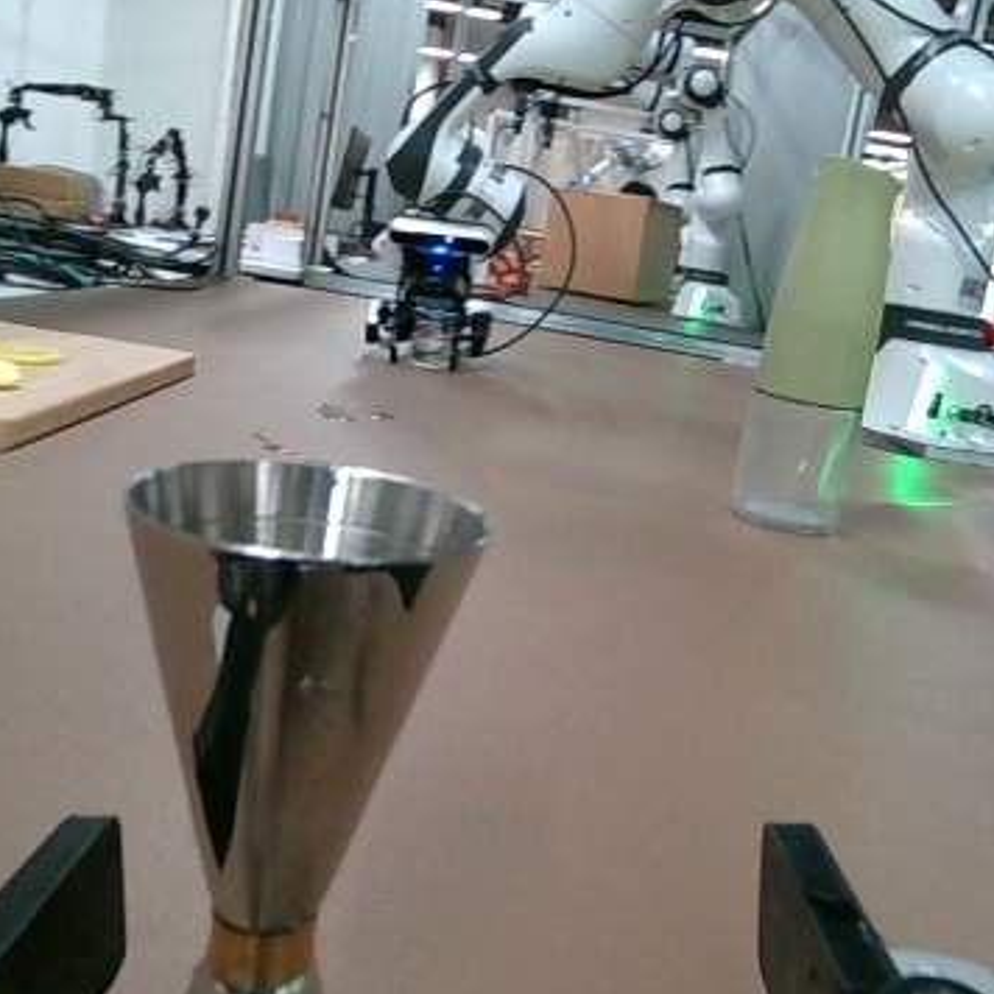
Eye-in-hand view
1. What is the distance between the camera and the silver jigger @ x=302, y=582? No need to be exact.
117 millimeters.
2. Is the silver jigger @ x=302, y=582 leftwards compared to the claw? Reply YES or NO.
YES.
3. Homework: given the wrist camera view, must the robot's hand move up or down to point directly at the silver jigger @ x=302, y=582?
Up.
